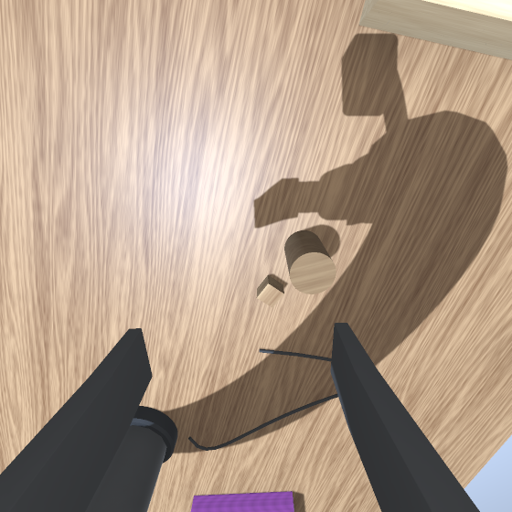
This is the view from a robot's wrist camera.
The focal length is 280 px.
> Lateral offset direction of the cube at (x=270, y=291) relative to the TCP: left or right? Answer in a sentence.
Compared with the jaws, the cube at (x=270, y=291) is off to the right.
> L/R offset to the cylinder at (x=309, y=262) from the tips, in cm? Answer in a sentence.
The lateral shift required before the jaws line up with the cylinder at (x=309, y=262) is 4.6 centimetres to the right.
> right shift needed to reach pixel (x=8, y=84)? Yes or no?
no
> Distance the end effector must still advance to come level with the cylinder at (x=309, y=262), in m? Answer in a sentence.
Moving straight along its axis, the tool tip reaches the level of the cylinder at (x=309, y=262) after 0.105 metres.
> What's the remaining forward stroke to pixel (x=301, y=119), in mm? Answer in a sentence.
Projected onto the approach axis, the distance from the fingertips to pixel (x=301, y=119) comes to 162 millimetres.
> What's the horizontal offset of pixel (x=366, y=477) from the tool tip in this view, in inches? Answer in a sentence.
With respect to the gripper tips, the lateral displacement of pixel (x=366, y=477) is 6.3 inches to the right.
